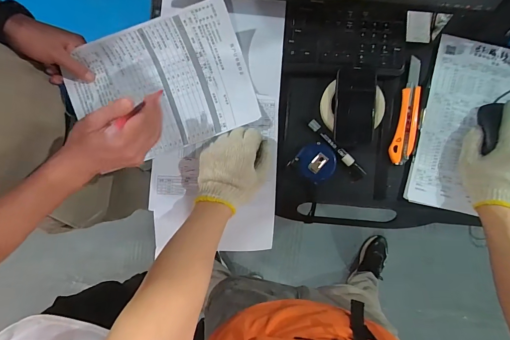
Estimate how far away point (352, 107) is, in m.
0.524
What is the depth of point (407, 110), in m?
0.525
